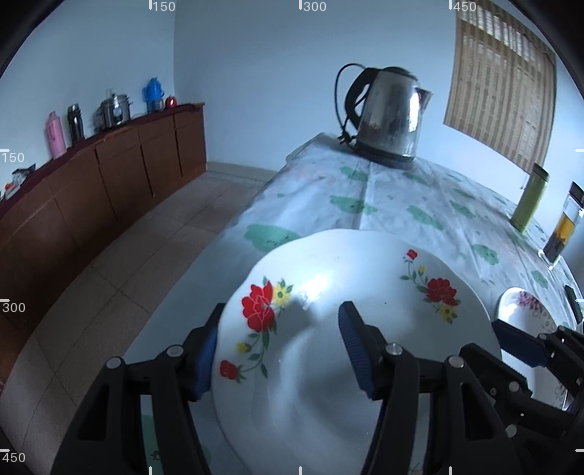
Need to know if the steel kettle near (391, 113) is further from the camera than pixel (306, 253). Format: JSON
{"result": true}

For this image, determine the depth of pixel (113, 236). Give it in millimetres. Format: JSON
{"result_mm": 1335}

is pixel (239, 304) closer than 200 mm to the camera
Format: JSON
{"result": true}

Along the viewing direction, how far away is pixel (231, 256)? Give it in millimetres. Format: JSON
{"result_mm": 203}

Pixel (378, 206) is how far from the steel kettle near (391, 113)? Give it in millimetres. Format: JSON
{"result_mm": 283}

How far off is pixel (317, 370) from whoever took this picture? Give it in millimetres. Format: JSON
{"result_mm": 116}

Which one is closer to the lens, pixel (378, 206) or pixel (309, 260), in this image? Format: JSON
{"result": "pixel (309, 260)"}

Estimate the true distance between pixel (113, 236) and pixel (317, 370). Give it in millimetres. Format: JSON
{"result_mm": 1811}

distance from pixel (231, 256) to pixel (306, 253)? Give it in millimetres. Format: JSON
{"result_mm": 88}

